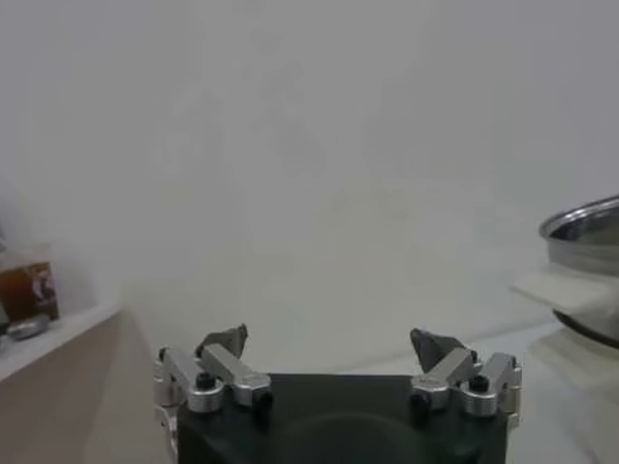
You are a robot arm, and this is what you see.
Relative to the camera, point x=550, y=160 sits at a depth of 0.660 m.
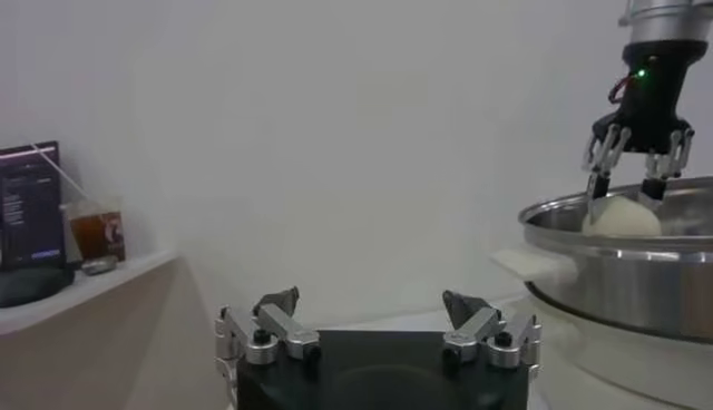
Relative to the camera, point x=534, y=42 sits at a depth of 0.680 m.
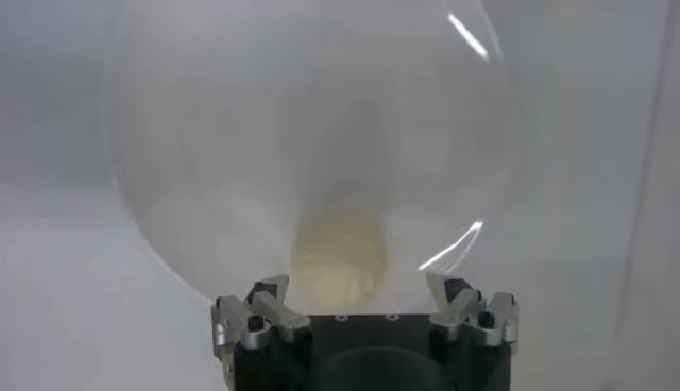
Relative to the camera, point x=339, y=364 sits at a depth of 0.133 m.
